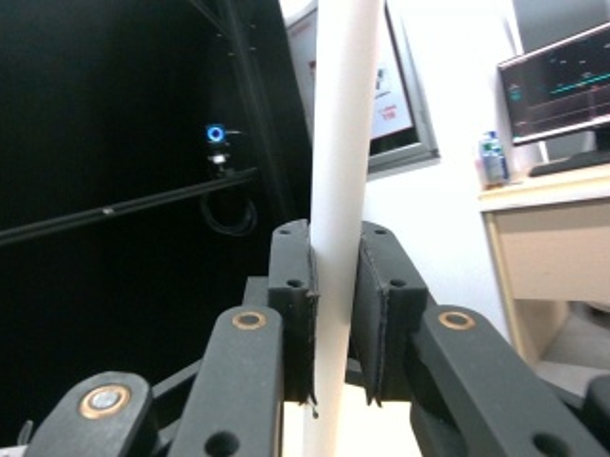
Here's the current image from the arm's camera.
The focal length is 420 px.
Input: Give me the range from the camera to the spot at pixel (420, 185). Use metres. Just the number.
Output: 1.70
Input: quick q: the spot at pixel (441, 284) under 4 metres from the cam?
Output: yes
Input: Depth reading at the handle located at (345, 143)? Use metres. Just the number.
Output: 0.08
